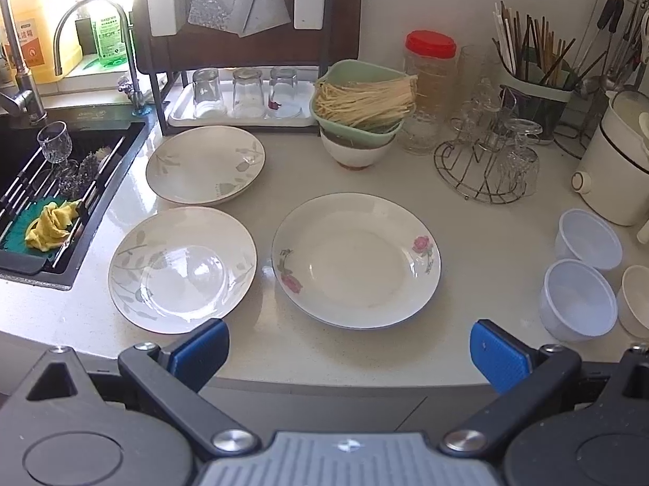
Operator: If a crop mistakenly cut the part of the white tray at x=180, y=113 out of the photo, which half was kept, right or left?
Robot: Right.
Operator: Suppose the image were accidentally flipped top-to-bottom. On which side of centre would the yellow cloth at x=45, y=232 then be, right or left?
Robot: Left.
